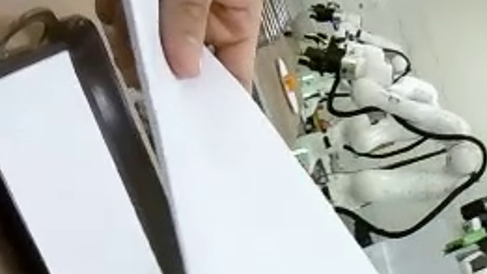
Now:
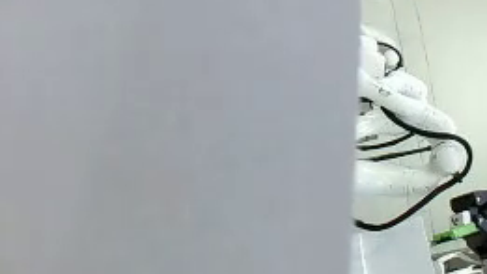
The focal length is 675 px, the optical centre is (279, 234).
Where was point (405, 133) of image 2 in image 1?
[419, 138]
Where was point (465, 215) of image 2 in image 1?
[475, 221]
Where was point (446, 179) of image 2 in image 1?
[464, 180]
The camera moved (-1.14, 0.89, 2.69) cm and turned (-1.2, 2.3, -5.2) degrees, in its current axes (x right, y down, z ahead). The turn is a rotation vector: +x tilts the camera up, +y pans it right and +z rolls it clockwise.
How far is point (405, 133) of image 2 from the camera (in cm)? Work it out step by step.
In image 1: (419, 138)
Lens distortion: small
Without the rotation = (419, 138) rotated by (1.2, -2.3, 5.2) degrees = (400, 136)
Parallax in x = 400 - 405 = -5 px, too small to triangulate
Estimated depth ~ 233.7 cm
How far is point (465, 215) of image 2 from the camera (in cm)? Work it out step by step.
In image 1: (475, 221)
Lens distortion: too large to triangulate
Estimated depth ~ 56.5 cm
